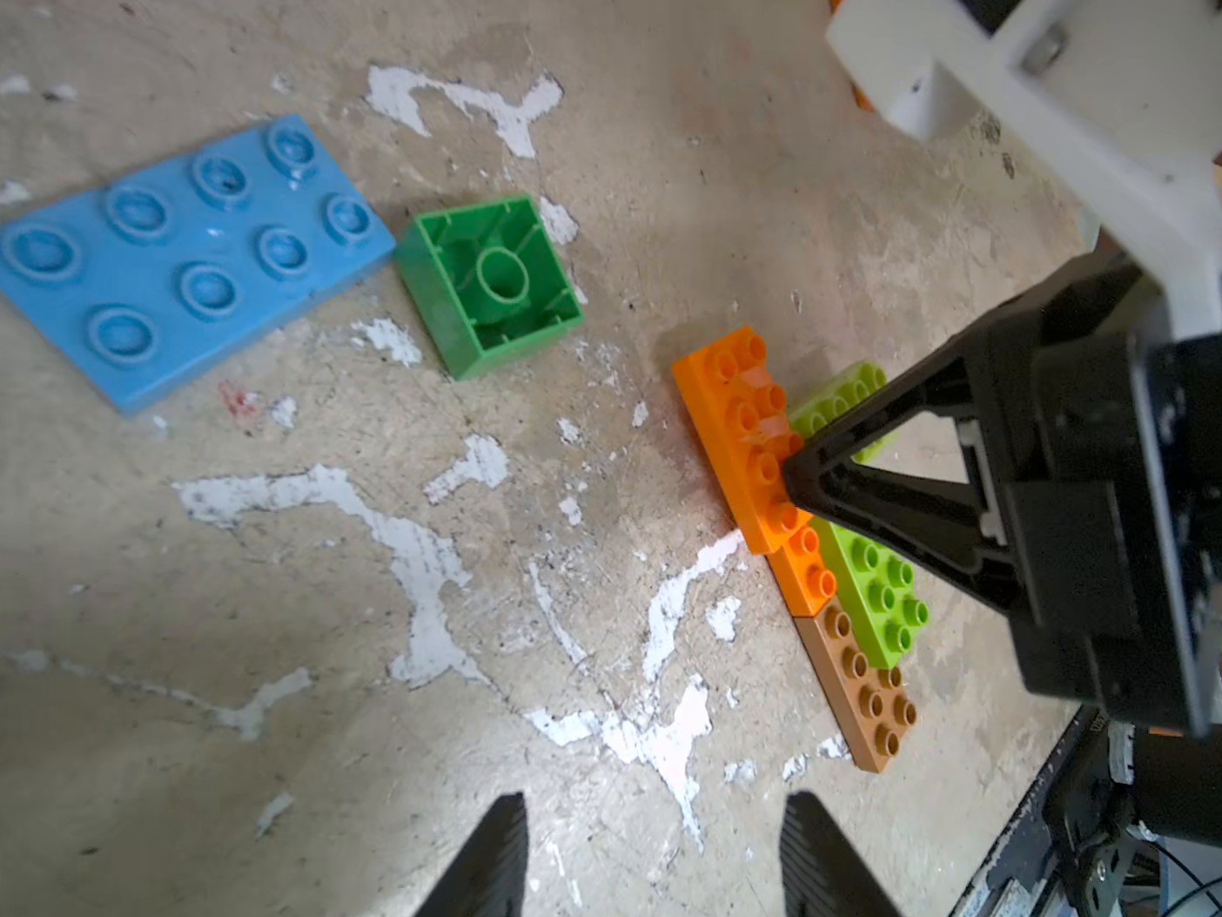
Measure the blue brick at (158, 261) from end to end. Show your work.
True span ≈ 6.3 cm
Edge pixels: (40, 331), (331, 159)
Apparent span = sqrt((331 - 40)^2 + (331 - 159)^2) = 338 px
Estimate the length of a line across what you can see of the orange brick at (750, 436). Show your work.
True span ≈ 6.2 cm
Edge pixels: (712, 345), (792, 534)
Apparent span = sqrt((792 - 712)^2 + (534 - 345)^2) = 205 px
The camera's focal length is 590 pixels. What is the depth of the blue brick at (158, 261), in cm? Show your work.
Distance from the camera = focal length * true span / apparent span = 590 * 6.3 / 338 = 11.0 cm
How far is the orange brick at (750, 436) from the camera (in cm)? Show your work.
Distance from the camera = focal length * true span / apparent span = 590 * 6.2 / 205 = 17.8 cm
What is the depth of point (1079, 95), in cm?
10.5
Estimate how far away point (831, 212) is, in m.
0.270
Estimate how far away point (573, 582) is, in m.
0.163
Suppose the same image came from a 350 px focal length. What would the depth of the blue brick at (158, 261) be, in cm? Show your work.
Distance from the camera = focal length * true span / apparent span = 350 * 6.3 / 338 = 6.5 cm
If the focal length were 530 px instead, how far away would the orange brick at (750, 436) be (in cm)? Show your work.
Distance from the camera = focal length * true span / apparent span = 530 * 6.2 / 205 = 16.0 cm
